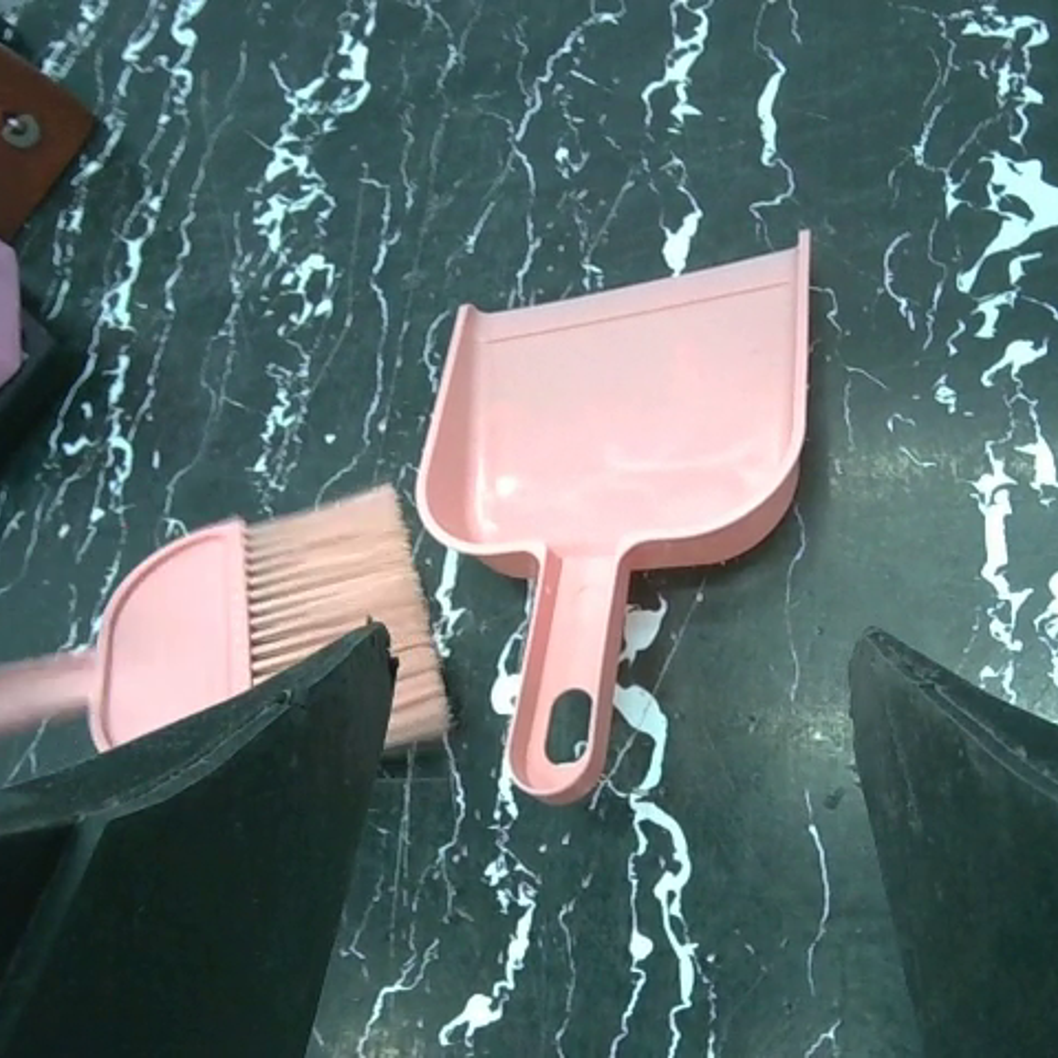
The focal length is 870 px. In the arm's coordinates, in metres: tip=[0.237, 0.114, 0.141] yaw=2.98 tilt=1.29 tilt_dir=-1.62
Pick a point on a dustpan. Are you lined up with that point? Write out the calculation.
Dustpan: at (616, 430)
Going straight down, the gripper lands at: (774, 761)
Error right in the image ≈ -0.049 m
Error up in the image ≈ 0.122 m
Image right, in the arm's axes = (cos(yaw), sin(yaw)) = (cos(2.98), sin(2.98)) = (-0.987, 0.161)
Image up, in the arm's axes = (-sin(yaw), cos(yaw)) = (-0.161, -0.987)
Move = error right × image right + error up × image up = -0.049 × (-0.987, 0.161) + 0.122 × (-0.161, -0.987) = (0.029, -0.128) m
Goal = tip + move = (0.237, 0.114) + (0.029, -0.128) = (0.266, -0.014) m
Length of the move = √(0.029² + (-0.128)²) = 0.131 m
Lined up (within 0.02 m)? 0.131 ≥ 0.02, so no
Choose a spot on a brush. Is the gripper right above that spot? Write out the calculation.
Brush: at (239, 600)
Going straight down, the gripper lands at: (774, 761)
Error right in the image ≈ -0.187 m
Error up in the image ≈ 0.063 m
Image right, in the arm's axes = (cos(yaw), sin(yaw)) = (cos(2.98), sin(2.98)) = (-0.987, 0.161)
Image up, in the arm's axes = (-sin(yaw), cos(yaw)) = (-0.161, -0.987)
Move = error right × image right + error up × image up = -0.187 × (-0.987, 0.161) + 0.063 × (-0.161, -0.987) = (0.174, -0.092) m
Goal = tip + move = (0.237, 0.114) + (0.174, -0.092) = (0.411, 0.022) m
Length of the move = √(0.174² + (-0.092)²) = 0.197 m
Lined up (within 0.02 m)? 0.197 ≥ 0.02, so no
